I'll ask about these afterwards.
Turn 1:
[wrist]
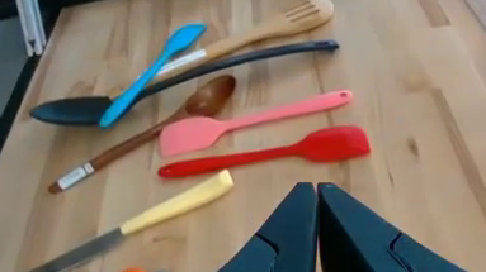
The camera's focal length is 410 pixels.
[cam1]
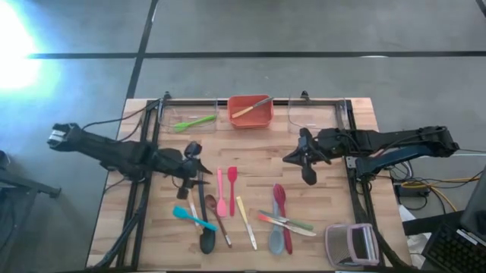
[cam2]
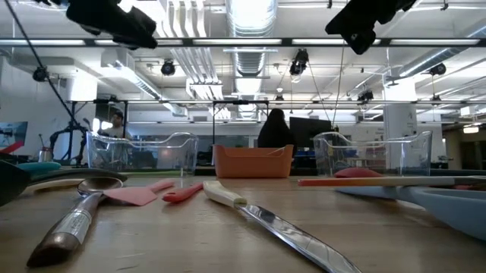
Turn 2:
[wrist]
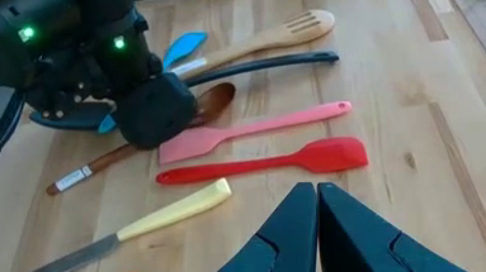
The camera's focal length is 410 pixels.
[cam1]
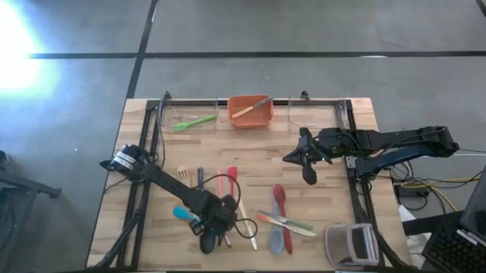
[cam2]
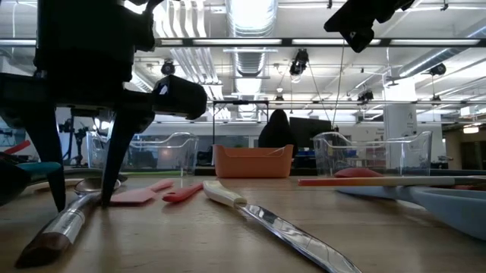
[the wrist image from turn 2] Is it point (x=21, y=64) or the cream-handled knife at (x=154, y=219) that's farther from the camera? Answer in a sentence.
Of the pair point (x=21, y=64) and the cream-handled knife at (x=154, y=219), the one farther out is the cream-handled knife at (x=154, y=219).

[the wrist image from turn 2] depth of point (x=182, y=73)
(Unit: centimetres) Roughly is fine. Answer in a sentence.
The distance from the camera to point (x=182, y=73) is 51cm.

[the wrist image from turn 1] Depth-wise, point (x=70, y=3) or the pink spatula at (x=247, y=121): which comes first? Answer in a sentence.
Between the pink spatula at (x=247, y=121) and point (x=70, y=3), the nearer to the camera turns out to be the pink spatula at (x=247, y=121).

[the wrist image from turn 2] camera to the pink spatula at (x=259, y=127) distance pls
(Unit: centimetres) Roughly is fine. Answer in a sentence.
Measured from the camera, the pink spatula at (x=259, y=127) is 44cm away.

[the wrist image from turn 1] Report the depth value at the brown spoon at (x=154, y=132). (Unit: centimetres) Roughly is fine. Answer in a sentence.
The brown spoon at (x=154, y=132) appears at a camera distance of 46cm.

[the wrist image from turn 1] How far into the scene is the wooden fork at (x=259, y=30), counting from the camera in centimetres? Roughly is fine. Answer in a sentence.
From the lens, the wooden fork at (x=259, y=30) is about 52cm away.

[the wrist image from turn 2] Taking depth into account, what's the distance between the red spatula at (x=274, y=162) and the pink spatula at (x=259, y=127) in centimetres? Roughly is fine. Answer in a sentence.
The vector from the red spatula at (x=274, y=162) to the pink spatula at (x=259, y=127) has a length of 5cm.

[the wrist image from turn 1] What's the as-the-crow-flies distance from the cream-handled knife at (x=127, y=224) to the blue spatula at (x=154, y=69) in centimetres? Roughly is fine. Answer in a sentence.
distance from the cream-handled knife at (x=127, y=224) to the blue spatula at (x=154, y=69) is roughly 20cm

